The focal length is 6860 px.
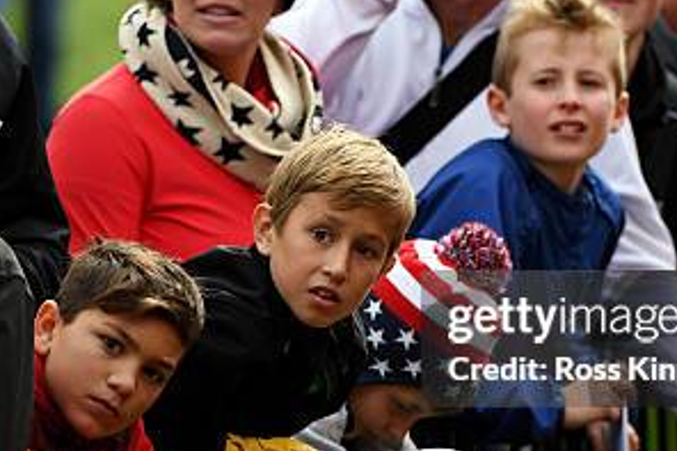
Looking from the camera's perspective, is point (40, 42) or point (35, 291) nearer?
point (35, 291)

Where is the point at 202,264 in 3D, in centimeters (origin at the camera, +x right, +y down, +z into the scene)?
(-25, 7, 1264)

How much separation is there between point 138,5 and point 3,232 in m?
1.65

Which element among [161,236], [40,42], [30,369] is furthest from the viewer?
[40,42]

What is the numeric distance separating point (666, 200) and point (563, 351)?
2.14 metres

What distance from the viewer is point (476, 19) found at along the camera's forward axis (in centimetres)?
1529

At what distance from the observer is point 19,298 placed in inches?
445

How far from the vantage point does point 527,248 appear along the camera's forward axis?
14128 mm

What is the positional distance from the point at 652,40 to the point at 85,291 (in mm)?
5348

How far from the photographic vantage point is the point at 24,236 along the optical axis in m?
12.5

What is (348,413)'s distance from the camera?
522 inches

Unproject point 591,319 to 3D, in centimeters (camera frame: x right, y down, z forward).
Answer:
(53, 20, 1431)

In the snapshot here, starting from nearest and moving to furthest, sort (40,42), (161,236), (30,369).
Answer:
(30,369) < (161,236) < (40,42)

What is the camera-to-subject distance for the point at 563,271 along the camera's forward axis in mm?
14223

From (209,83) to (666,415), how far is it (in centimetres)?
235

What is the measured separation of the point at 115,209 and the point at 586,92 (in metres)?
1.33

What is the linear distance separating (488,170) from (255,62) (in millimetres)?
527

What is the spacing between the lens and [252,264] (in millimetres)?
12539

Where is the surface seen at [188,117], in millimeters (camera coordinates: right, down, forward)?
(-296, -212, 13536)

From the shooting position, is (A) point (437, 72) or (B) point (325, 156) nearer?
(B) point (325, 156)

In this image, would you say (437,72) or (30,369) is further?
(437,72)

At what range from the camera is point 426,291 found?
13.4m

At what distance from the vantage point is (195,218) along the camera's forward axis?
531 inches
